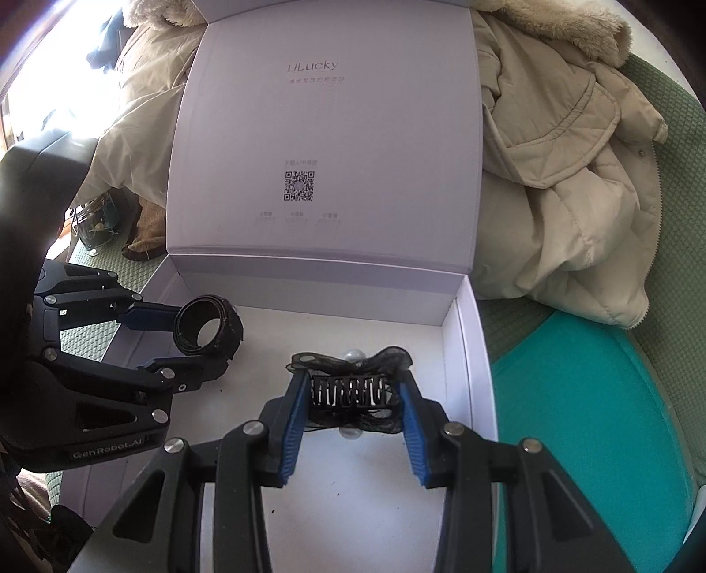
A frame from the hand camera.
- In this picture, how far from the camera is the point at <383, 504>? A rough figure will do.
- roughly 0.12 meters
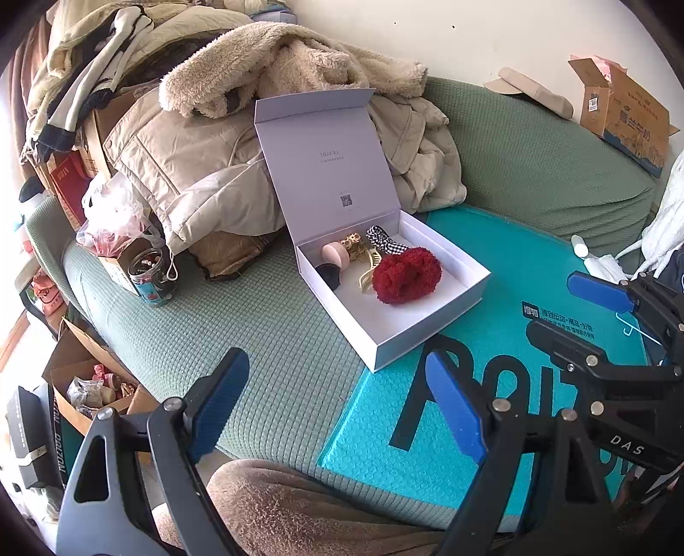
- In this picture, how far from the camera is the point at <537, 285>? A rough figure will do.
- roughly 0.50 meters
